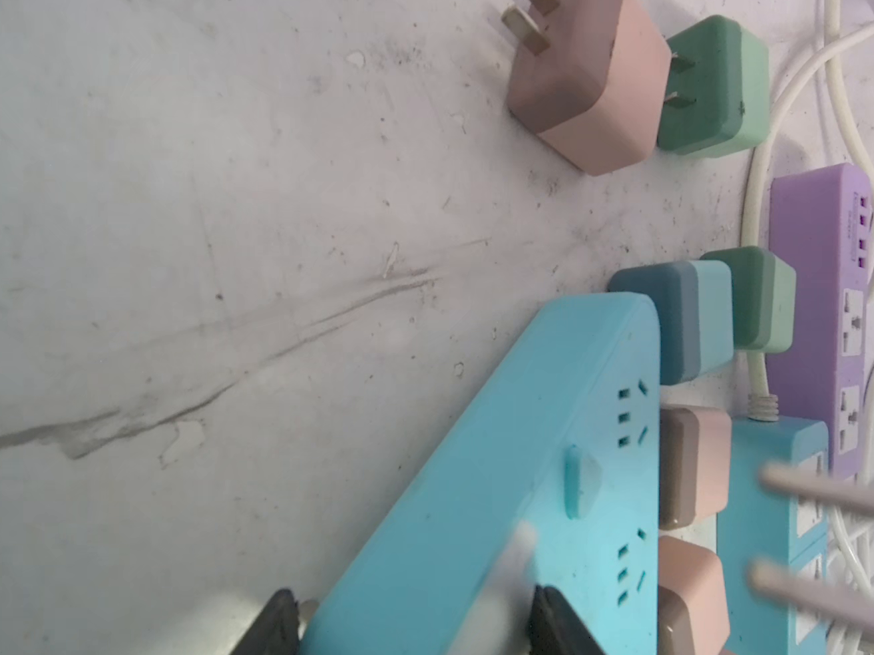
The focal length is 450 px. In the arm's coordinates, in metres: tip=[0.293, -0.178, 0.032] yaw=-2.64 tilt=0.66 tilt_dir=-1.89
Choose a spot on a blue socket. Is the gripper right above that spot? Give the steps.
Blue socket: pixel (480, 453)
Where the gripper would land: (416, 621)
Offset right in the image ~ 0.021 m
Offset up in the image ~ 0.030 m
Image right, in the arm's axes = (cos(yaw), sin(yaw)) = (cos(-2.64), sin(-2.64)) = (-0.877, -0.481)
Image up, in the arm's axes = (-sin(yaw), cos(yaw)) = (0.481, -0.877)
Move = offset right * image right + offset up * image up = 0.021 * (-0.877, -0.481) + 0.030 * (0.481, -0.877) = (-0.004, -0.036) m
Target = tip + move = (0.293, -0.178) + (-0.004, -0.036) = (0.289, -0.214) m
Distance to move = sqrt((-0.004)**2 + (-0.036)**2) = 0.036 m
Lined up (within 0.02 m)? 0.036 >= 0.02, so no
